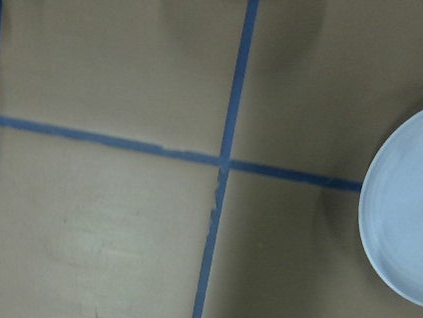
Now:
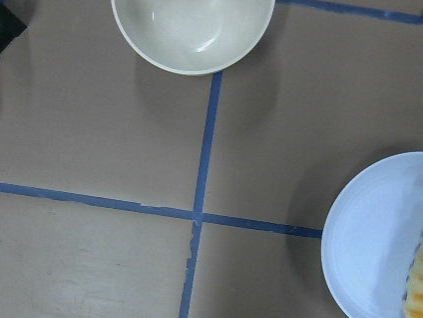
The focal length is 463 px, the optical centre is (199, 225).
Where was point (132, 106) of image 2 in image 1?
[156, 35]
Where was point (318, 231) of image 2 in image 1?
[358, 184]
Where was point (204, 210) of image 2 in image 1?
[231, 156]
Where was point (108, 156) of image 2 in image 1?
[128, 92]
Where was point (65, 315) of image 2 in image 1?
[80, 264]
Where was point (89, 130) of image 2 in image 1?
[108, 62]
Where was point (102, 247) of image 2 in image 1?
[120, 193]
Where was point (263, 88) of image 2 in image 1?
[306, 18]
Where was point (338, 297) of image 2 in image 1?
[376, 257]
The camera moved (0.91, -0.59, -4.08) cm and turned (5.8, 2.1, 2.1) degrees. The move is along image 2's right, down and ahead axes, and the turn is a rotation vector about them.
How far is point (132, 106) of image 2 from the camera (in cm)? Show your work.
Match in image 1: (156, 35)
Lens distortion: small
Without the rotation = (156, 35) rotated by (-5.8, -2.1, -2.1) degrees = (135, 89)
Shift in y = 89 - 106 = -17 px
Pixels from centre = 89 - 225 = -136 px
Depth = (focal length * move down - pixels from centre * move ahead) / shift = (463 * (-0.59) - (-136) * (-4.08)) / (-17) = (-273.17 - 554.88) / (-17) = -828.05 / (-17) = 48.7 cm
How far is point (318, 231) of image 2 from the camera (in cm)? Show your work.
Match in image 1: (358, 184)
Lens distortion: small
Without the rotation = (358, 184) rotated by (-5.8, -2.1, -2.1) degrees = (338, 226)
Shift in x = 338 - 318 = 20 px
Pixels from centre = 338 - 199 = 139 px
Depth = (focal length * move right - pixels from centre * move ahead) / shift = (463 * 0.91 - 139 * (-4.08)) / 20 = (421.33 - (-567.12)) / 20 = 988.45 / 20 = 49.4 cm
